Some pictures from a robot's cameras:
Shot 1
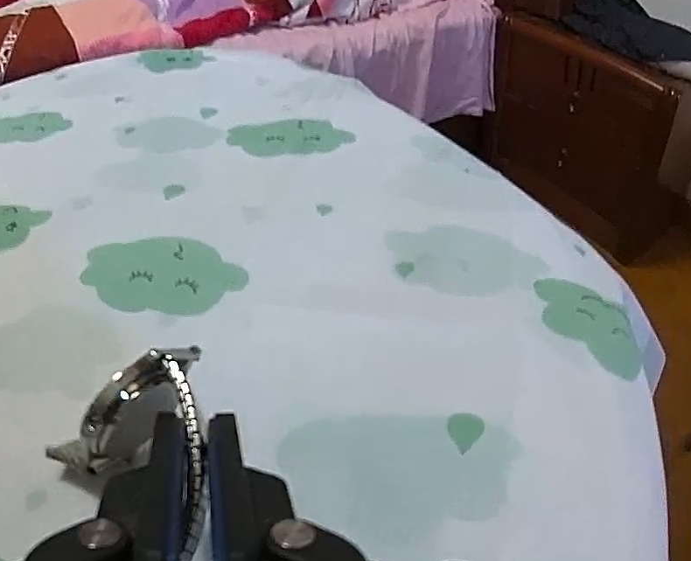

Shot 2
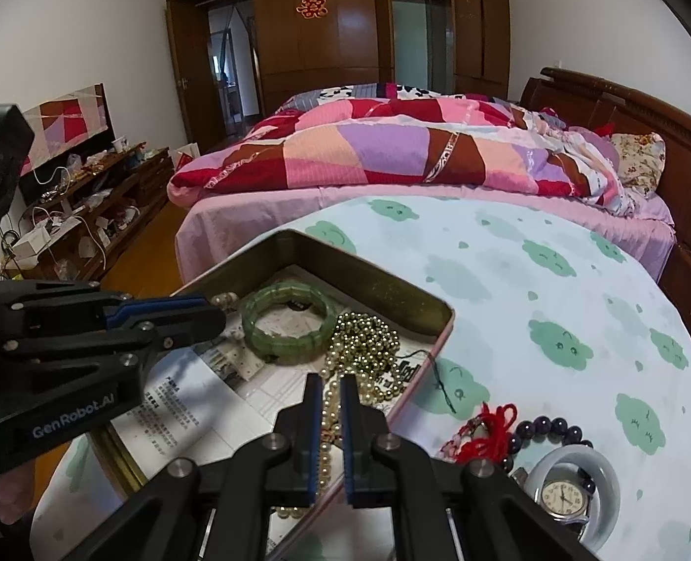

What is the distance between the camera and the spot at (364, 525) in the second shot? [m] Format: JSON {"result_m": 0.117}
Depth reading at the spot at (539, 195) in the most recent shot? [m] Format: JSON {"result_m": 0.782}
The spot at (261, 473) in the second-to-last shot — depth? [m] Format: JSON {"result_m": 0.096}
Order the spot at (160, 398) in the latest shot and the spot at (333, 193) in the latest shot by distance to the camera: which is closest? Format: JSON {"result": "spot at (160, 398) in the latest shot"}
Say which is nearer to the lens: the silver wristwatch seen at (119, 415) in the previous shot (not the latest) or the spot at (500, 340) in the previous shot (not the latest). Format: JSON {"result": "silver wristwatch seen at (119, 415) in the previous shot (not the latest)"}
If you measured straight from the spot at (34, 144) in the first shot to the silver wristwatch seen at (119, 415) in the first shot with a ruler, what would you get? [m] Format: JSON {"result_m": 0.254}
